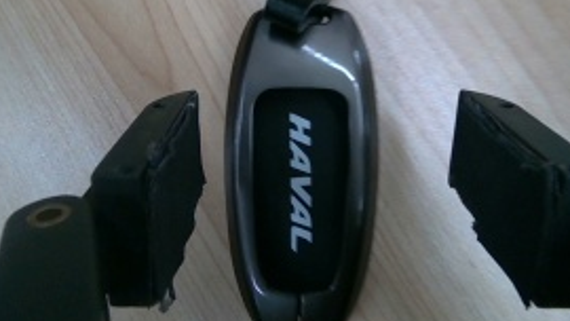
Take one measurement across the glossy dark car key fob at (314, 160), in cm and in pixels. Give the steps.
True size ≈ 3.9 cm
Edge pixels: (226, 160), (376, 160)
Apparent size = 376 − 226 = 150 px
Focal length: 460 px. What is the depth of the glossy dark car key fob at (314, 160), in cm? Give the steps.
Depth = focal length × true size ÷ apparent size = 460 × 3.9 ÷ 150 = 12.0 cm
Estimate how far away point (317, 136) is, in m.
0.12
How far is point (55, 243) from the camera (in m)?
0.06
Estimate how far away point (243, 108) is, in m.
0.12
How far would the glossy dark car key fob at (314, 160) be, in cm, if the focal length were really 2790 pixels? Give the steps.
Depth = focal length × true size ÷ apparent size = 2790 × 3.9 ÷ 150 = 72.5 cm
